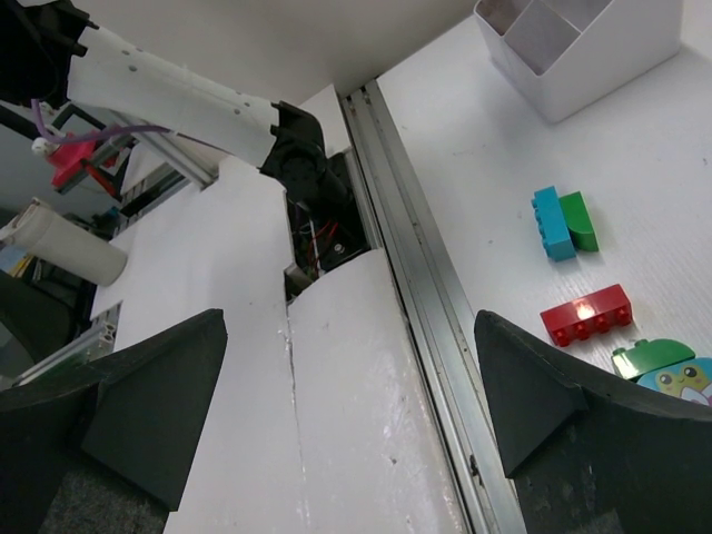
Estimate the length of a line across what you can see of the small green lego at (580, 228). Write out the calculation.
Actual size ≈ 5.3 cm
Opposite edges: (570, 195), (588, 251)
Size in pixels = √((588 − 570)² + (251 − 195)²) = 59 px
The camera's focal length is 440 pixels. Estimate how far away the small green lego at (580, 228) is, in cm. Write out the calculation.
Depth = focal length × actual size / size in pixels = 440 × 5.3 / 59 = 39.5 cm
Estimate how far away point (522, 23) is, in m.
0.477
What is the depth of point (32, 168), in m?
2.249
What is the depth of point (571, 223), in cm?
38.2
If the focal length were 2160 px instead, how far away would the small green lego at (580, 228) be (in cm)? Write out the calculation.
Depth = focal length × actual size / size in pixels = 2160 × 5.3 / 59 = 194.0 cm
